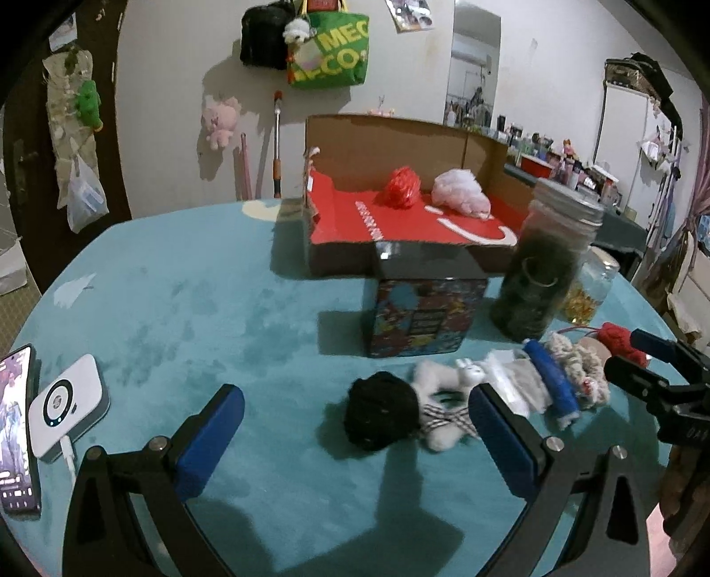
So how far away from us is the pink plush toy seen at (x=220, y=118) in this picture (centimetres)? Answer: 86.1
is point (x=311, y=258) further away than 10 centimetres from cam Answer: Yes
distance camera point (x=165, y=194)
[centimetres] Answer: 110.2
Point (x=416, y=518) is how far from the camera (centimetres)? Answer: 10.0
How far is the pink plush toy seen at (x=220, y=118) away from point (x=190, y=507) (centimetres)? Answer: 130.7
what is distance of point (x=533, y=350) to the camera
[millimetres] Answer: 170
